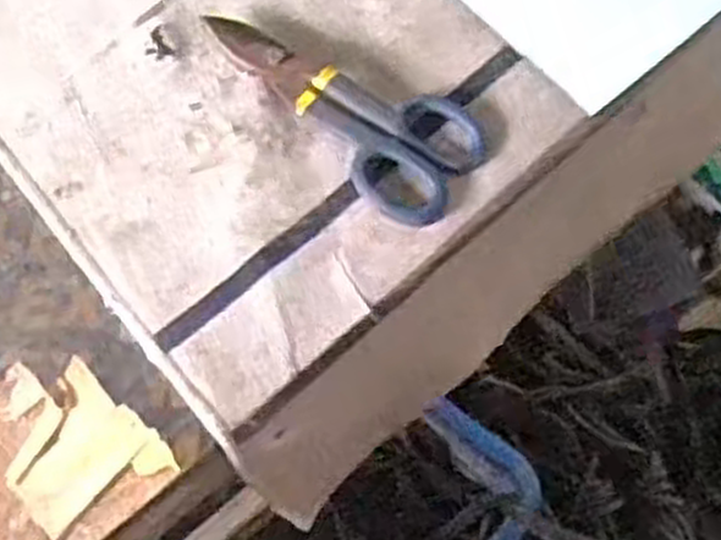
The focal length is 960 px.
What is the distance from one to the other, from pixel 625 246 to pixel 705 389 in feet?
0.73

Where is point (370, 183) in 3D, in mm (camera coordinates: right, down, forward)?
(6, -53, 592)

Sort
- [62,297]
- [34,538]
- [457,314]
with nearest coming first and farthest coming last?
[34,538] < [62,297] < [457,314]

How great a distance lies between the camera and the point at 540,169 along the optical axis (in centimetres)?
59.7

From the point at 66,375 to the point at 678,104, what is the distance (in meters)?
0.53

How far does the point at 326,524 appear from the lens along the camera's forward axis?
113.6 centimetres

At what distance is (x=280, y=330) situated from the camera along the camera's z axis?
55.9 cm

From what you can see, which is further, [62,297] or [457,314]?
[457,314]

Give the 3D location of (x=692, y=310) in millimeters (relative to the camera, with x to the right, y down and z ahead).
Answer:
(464, 57, 1337)

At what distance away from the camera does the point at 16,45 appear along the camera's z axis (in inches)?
25.41

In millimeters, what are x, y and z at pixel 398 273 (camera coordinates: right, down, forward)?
(23, 2, 572)

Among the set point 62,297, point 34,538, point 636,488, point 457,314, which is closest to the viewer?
point 34,538

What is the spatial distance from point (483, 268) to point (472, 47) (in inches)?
8.00

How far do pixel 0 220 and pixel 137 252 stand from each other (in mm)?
93

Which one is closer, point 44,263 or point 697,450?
point 44,263

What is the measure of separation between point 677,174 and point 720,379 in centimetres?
59.7

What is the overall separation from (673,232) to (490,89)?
2.710 feet

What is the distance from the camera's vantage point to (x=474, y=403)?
1.22m

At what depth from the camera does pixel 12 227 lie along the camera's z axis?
59.9 centimetres

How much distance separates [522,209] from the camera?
2.507 ft

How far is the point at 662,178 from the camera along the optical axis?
80.5 centimetres

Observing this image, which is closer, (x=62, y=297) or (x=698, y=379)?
(x=62, y=297)

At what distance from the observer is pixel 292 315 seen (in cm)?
56.3
